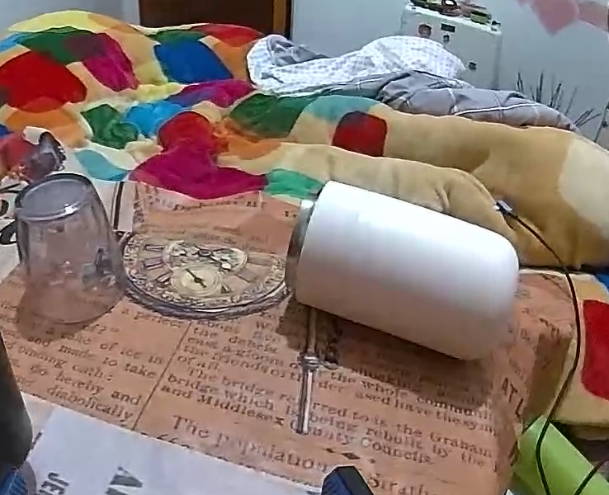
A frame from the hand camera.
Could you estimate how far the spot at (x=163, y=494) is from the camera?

230 millimeters

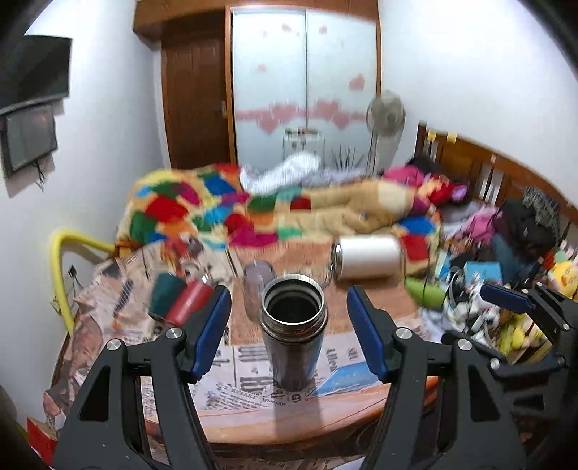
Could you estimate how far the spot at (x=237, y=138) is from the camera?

2014 millimeters

